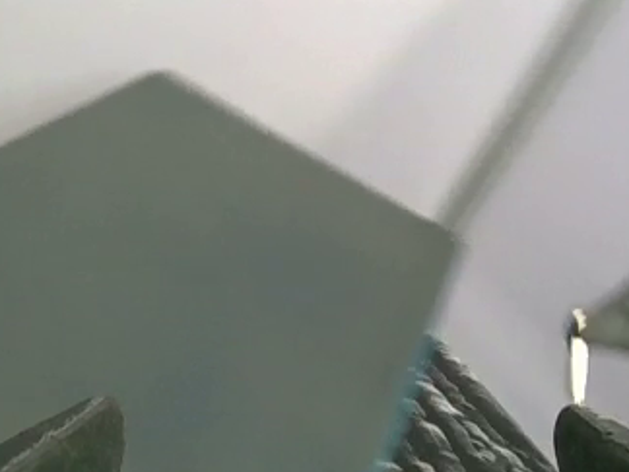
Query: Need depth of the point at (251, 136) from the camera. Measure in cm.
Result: 61.6 cm
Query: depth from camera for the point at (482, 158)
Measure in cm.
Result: 111.8 cm
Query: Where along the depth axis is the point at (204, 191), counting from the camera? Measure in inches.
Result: 20.7 in
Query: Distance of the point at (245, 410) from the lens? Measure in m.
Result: 0.380 m
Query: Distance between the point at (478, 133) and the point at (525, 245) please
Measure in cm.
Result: 17.4 cm
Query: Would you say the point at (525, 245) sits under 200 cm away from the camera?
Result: yes
